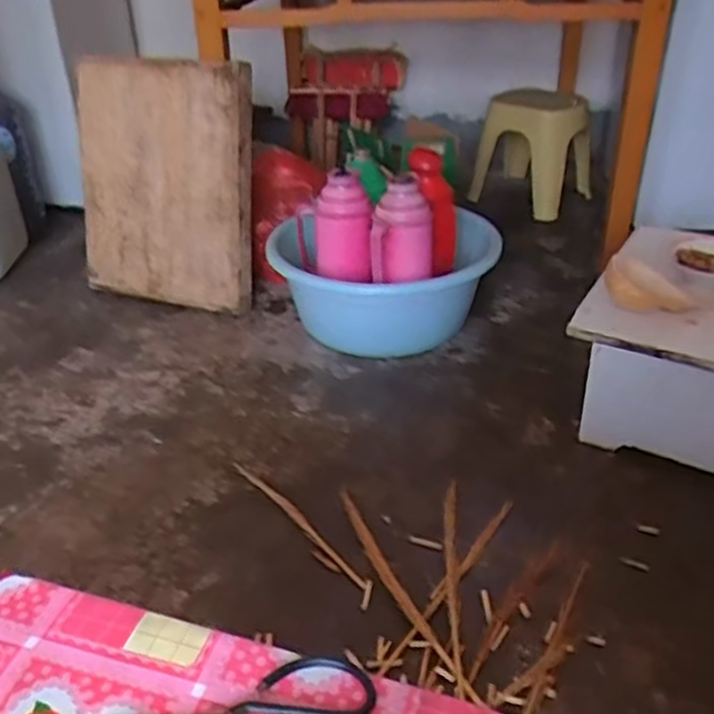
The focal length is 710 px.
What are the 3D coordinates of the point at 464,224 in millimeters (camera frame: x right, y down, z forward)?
(240, -296, 1597)

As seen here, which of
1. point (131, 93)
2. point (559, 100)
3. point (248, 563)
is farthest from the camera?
point (559, 100)

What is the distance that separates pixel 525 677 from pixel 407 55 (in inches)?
80.28

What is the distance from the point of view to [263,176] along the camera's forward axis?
1.708 m

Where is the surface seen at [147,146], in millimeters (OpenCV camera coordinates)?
(-476, -478, 1621)

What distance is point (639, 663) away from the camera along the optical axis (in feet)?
2.973

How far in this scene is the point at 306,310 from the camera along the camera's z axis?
4.922 ft

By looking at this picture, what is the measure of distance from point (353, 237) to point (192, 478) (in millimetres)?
586

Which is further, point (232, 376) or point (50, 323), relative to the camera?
point (50, 323)

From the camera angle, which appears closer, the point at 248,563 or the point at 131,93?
the point at 248,563

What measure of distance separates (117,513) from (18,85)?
154.9cm

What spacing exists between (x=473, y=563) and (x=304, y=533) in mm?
256

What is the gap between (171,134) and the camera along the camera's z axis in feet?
5.191

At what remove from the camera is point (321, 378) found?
1.458 m

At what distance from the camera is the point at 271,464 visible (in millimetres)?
1226

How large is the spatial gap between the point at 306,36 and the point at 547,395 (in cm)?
150.4

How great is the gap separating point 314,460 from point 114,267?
855 mm

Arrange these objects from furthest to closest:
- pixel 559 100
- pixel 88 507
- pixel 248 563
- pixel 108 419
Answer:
1. pixel 559 100
2. pixel 108 419
3. pixel 88 507
4. pixel 248 563

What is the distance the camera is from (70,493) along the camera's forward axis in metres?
1.178

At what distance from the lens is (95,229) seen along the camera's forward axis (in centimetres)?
177.3

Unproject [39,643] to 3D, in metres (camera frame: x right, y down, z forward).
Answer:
(-0.253, 0.229, 0.570)

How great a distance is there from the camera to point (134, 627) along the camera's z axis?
58.0 centimetres

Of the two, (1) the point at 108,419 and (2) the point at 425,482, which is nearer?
(2) the point at 425,482
